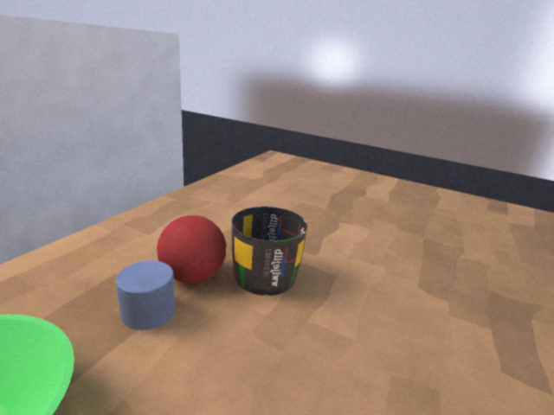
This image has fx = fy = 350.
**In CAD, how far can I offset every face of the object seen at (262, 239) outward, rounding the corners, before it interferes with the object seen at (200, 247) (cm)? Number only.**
0.5

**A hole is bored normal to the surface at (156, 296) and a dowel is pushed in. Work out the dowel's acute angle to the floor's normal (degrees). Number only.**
90

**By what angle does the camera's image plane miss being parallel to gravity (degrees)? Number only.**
24

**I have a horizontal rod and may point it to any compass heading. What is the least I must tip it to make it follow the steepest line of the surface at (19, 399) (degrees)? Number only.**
43

